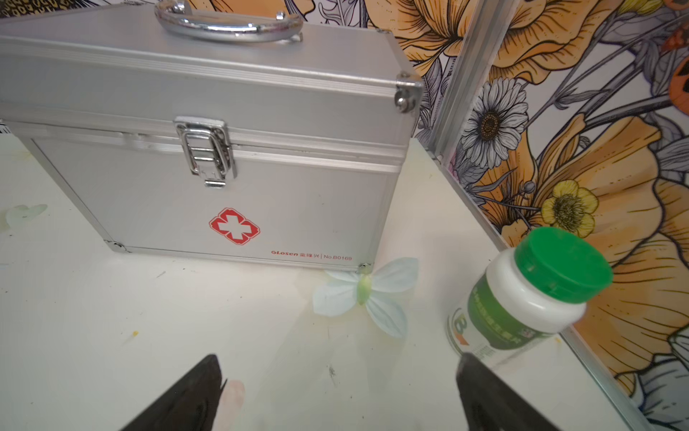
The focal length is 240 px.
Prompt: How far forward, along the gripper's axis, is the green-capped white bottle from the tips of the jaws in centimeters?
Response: Around 4.3cm to go.

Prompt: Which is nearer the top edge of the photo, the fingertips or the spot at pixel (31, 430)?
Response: The fingertips are nearer the top of the photo than the spot at pixel (31, 430).

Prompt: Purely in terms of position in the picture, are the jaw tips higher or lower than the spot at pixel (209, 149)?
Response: The jaw tips are lower in the picture.

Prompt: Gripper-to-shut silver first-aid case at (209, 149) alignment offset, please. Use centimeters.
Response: The move is 8.4cm left and 5.8cm up.

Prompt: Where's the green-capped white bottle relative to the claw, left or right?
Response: Should be right.

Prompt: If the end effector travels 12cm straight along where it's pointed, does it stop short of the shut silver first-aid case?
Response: No

